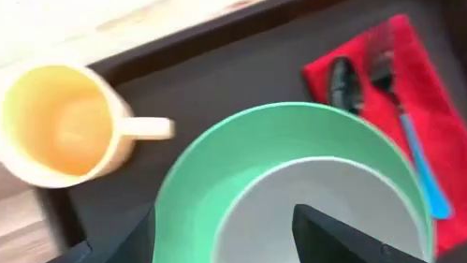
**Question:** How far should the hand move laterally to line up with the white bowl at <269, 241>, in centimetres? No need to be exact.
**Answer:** right: 5

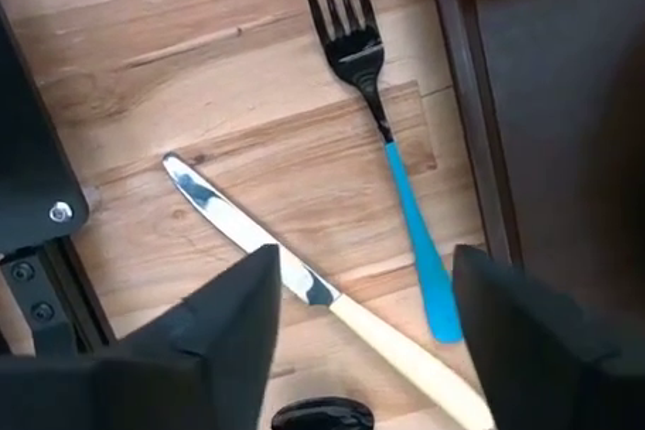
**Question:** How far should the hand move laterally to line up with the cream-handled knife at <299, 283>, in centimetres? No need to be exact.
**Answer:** left: 3

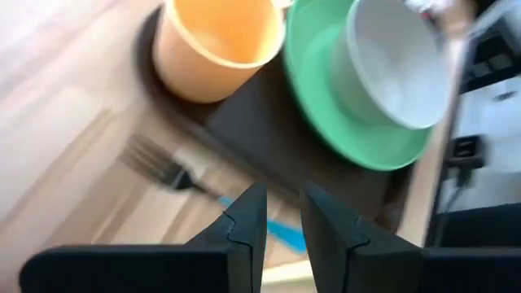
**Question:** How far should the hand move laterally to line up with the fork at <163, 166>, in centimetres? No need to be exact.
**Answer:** left: 10

